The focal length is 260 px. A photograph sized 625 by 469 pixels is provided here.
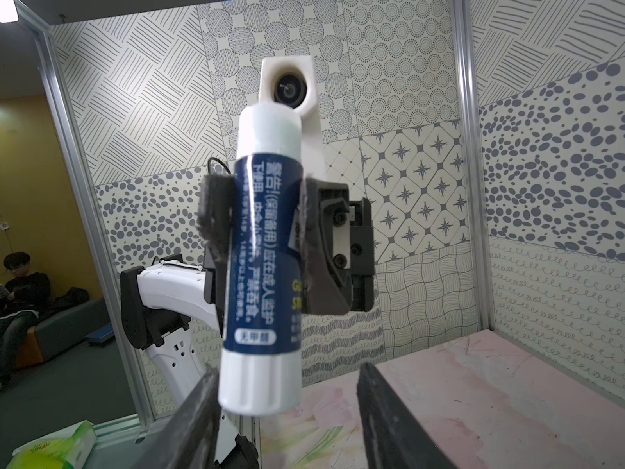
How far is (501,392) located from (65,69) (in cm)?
117.2

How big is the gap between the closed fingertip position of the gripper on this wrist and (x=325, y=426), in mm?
619

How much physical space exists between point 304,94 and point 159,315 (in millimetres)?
374

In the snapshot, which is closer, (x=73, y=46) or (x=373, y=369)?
(x=373, y=369)

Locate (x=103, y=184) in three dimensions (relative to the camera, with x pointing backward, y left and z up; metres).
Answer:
(-0.570, 0.493, 0.111)

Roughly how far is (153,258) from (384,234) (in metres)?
0.620

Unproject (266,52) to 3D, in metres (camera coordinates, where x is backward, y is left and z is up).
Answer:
(-0.613, 0.112, 0.407)

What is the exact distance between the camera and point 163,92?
57.3cm

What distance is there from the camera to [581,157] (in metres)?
0.571

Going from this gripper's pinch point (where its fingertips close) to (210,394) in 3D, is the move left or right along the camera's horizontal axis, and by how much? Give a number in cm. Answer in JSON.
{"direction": "left", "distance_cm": 2.3}

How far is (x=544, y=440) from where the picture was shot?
52.6 cm

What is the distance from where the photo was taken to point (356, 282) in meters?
0.156

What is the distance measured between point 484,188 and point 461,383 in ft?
1.595

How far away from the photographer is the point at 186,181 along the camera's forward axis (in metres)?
0.613

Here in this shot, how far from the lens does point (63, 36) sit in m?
0.511

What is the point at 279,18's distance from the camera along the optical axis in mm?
609

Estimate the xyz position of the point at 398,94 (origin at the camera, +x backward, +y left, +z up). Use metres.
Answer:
(-0.716, -0.224, 0.347)

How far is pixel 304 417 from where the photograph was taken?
63.4 centimetres

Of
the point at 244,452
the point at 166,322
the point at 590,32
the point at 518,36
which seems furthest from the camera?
the point at 518,36

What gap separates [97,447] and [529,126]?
125.6 cm

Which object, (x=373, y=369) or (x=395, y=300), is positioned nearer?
(x=373, y=369)

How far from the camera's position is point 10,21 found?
391 mm

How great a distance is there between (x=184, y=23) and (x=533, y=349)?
115.6 centimetres

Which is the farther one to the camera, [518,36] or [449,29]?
[449,29]

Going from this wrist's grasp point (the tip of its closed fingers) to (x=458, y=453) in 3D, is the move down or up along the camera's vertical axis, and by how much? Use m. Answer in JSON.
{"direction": "down", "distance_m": 0.326}

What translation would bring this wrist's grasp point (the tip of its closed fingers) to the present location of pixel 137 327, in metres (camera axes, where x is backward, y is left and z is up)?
(-0.265, 0.246, -0.077)

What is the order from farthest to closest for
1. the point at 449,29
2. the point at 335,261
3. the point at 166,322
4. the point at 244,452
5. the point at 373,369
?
the point at 449,29
the point at 244,452
the point at 166,322
the point at 335,261
the point at 373,369
